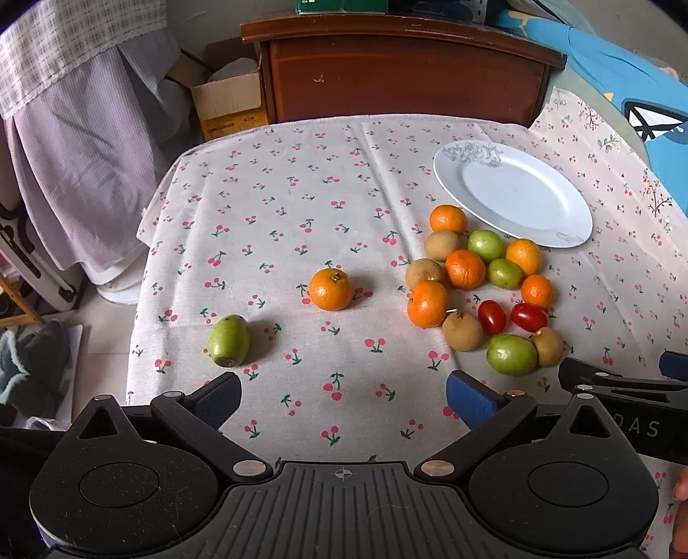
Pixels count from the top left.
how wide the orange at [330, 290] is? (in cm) 3.1 centimeters
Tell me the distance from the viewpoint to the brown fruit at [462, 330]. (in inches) 7.8 inches
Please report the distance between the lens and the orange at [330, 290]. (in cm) 21.7 centimeters
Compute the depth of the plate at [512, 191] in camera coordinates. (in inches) 12.7 inches
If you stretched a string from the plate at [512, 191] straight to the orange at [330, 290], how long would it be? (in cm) 26.0 centimeters
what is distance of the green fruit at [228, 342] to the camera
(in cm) 19.1 centimeters
